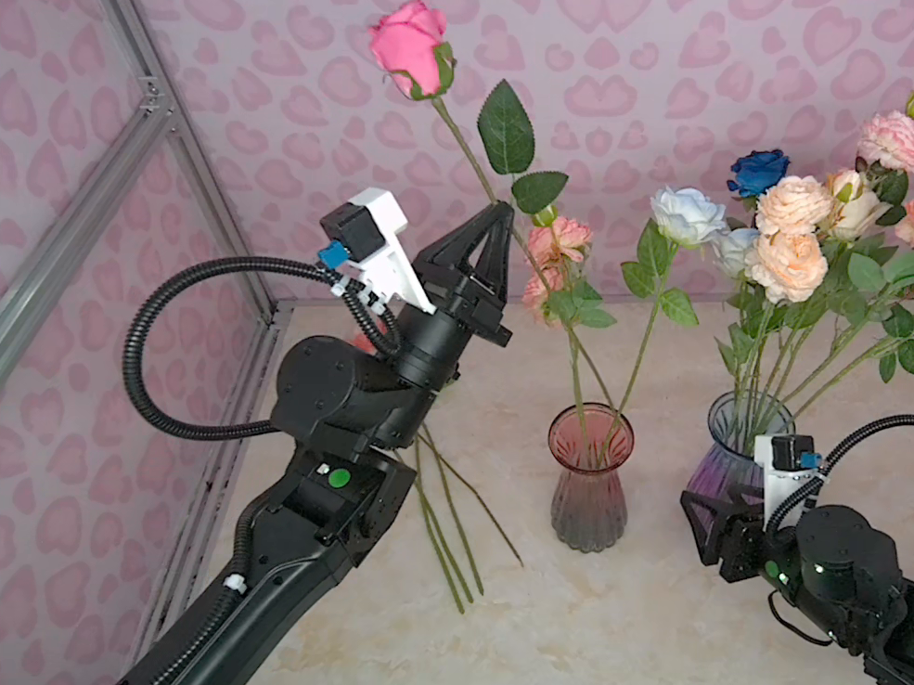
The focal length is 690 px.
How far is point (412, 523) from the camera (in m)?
0.956
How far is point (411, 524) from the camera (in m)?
0.956
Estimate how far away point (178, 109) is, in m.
0.962
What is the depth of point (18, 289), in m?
0.700
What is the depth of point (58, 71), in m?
0.788
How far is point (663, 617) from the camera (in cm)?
87.7
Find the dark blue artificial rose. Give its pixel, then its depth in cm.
(753, 174), 76.1 cm
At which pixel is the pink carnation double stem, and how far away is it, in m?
(890, 144), 0.676 m
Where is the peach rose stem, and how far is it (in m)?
(788, 264), 0.666 m
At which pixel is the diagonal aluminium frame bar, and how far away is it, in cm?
(142, 133), 88.6 cm
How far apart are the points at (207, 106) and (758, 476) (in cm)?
89.5
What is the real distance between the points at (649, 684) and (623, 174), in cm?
72.1
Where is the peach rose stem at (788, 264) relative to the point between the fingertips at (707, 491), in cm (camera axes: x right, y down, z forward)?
6.1, -23.2, -8.0
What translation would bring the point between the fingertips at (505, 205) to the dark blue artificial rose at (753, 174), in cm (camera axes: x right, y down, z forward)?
25.4, -8.2, 21.4
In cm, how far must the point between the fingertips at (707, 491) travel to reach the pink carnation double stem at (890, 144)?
39.4
